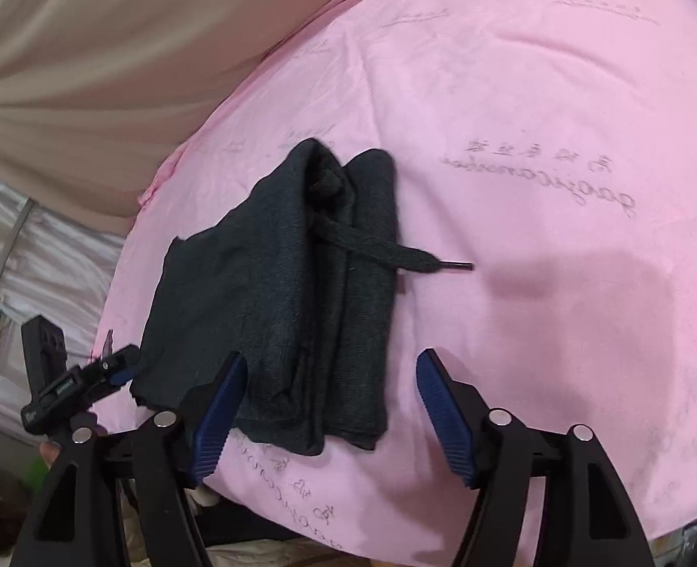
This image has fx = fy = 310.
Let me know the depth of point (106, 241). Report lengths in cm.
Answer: around 87.2 centimetres
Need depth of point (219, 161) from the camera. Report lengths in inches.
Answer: around 20.3 inches
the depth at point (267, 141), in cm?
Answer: around 40.1 centimetres
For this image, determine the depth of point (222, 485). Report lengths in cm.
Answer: around 21.9 centimetres
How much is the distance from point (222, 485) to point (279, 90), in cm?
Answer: around 56.8 centimetres
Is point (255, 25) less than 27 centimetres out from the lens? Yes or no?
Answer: no
